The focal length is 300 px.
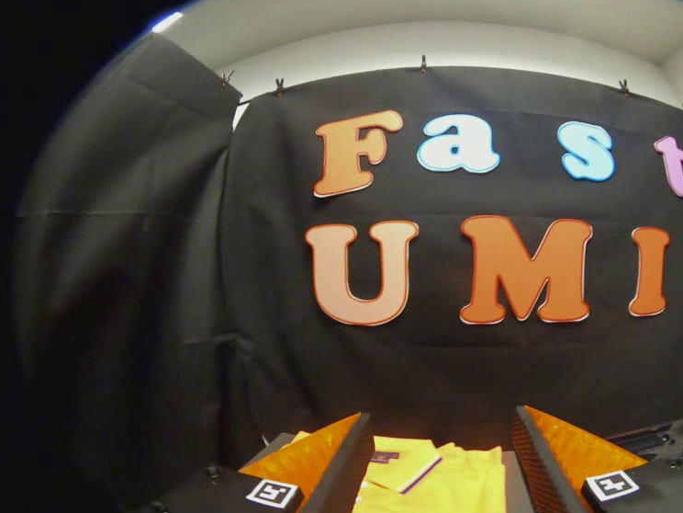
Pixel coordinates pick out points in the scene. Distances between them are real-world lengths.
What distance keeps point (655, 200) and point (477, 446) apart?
1.144m

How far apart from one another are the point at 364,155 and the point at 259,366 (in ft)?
2.836

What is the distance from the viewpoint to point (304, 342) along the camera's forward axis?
925 millimetres

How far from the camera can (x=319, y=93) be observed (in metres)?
1.024

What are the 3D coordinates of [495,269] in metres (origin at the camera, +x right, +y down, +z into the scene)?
(0.407, 0.036, 0.713)

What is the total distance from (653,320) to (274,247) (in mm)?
1287

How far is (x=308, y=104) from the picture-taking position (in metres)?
1.029

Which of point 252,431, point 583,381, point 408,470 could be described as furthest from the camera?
point 252,431

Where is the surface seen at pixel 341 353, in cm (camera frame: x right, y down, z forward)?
(-1.2, 33.4, 86.8)

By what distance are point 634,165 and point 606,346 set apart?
732 mm

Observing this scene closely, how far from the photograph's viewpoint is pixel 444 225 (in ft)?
2.562

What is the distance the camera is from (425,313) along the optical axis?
77.6cm

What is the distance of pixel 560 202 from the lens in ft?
2.194

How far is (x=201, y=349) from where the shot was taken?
0.842 metres

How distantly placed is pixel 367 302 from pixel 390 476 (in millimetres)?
586

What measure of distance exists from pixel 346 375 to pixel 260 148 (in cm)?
97.2

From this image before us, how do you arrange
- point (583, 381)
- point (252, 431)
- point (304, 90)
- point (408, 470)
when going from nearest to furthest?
1. point (408, 470)
2. point (583, 381)
3. point (252, 431)
4. point (304, 90)

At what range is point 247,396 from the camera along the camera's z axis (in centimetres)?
92.6

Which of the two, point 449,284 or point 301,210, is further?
point 301,210

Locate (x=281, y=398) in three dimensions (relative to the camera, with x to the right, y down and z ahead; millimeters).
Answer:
(-255, 551, 930)

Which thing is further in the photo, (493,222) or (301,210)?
(301,210)

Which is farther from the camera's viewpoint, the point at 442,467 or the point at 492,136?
the point at 492,136

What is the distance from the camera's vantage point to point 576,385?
58.5 cm
